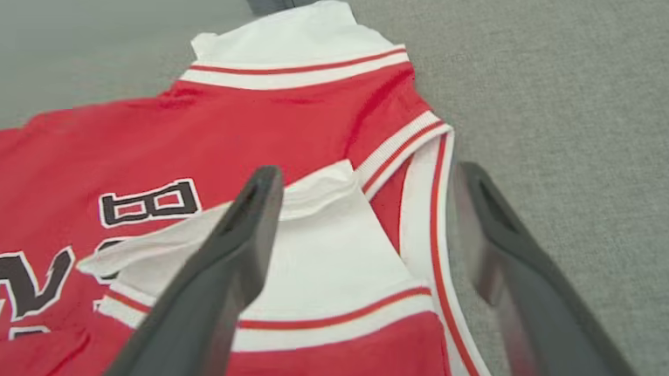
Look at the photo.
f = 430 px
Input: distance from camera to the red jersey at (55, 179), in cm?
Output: 30.0 centimeters, roughly.
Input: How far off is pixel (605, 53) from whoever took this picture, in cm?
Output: Pixel (605, 53) sits about 24.4 centimeters away.
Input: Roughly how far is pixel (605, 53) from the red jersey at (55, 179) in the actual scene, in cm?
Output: 36.4 centimeters or so.
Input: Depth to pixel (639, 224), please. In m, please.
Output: Estimated at 0.192 meters.
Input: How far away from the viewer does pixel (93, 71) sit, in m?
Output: Maybe 0.368 meters.
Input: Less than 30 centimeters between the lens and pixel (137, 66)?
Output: no
